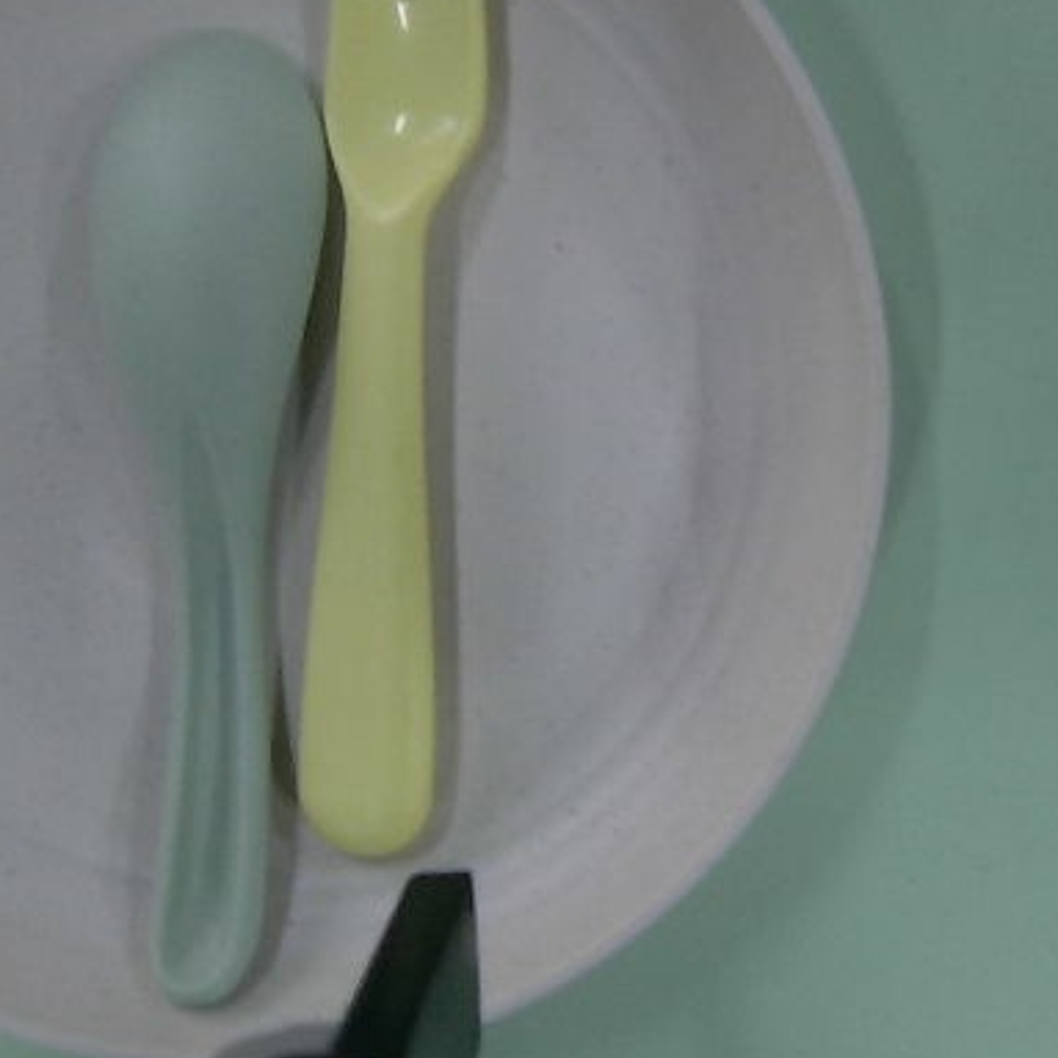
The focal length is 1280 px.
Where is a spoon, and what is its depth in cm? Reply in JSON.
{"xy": [211, 183], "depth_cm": 19.3}
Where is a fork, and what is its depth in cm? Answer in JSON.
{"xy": [407, 59], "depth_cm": 19.8}
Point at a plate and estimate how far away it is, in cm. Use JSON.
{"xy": [664, 363], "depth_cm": 21.1}
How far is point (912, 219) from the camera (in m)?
0.21
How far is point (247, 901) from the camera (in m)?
0.21
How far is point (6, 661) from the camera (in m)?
0.21
